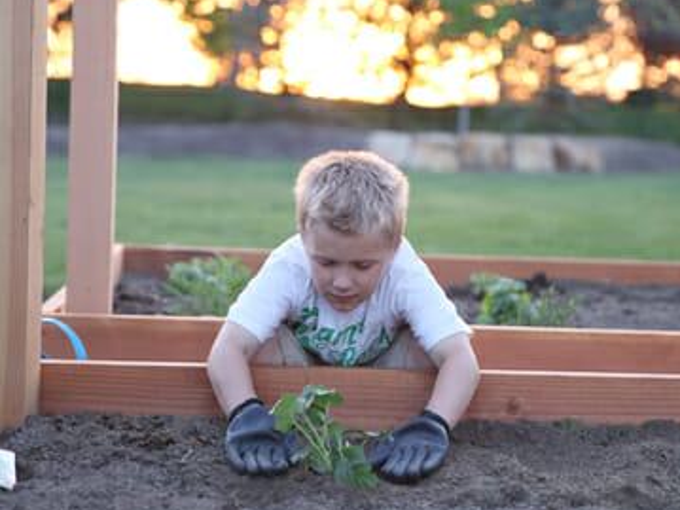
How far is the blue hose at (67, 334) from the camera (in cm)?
333.4
